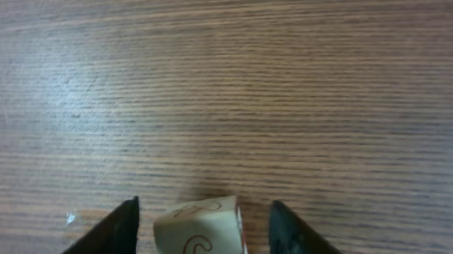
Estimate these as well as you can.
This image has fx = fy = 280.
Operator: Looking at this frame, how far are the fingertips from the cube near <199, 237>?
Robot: Around 0.8 cm, I'd say.
